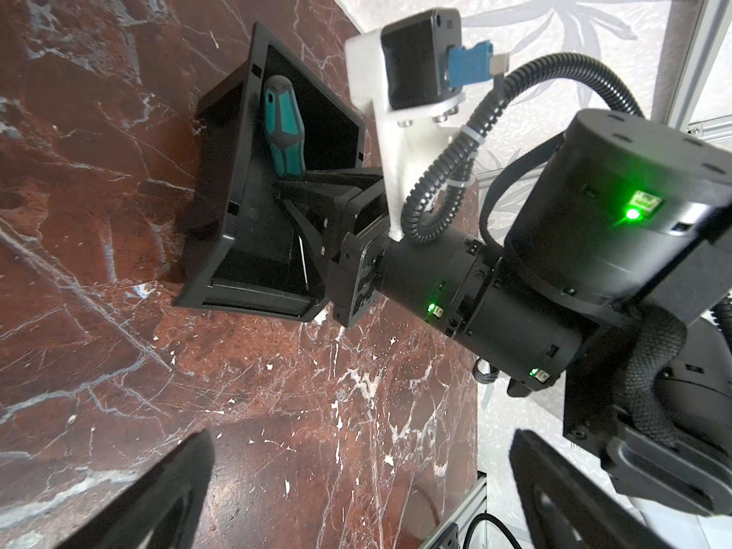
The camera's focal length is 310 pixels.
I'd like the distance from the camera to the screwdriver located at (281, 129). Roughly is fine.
8 in

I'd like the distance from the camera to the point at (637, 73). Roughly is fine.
21 in

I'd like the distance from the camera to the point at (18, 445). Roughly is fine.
6 in

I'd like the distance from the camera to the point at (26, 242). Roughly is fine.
7 in

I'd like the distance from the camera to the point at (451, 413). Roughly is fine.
25 in

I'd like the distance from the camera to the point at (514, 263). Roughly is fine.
6 in

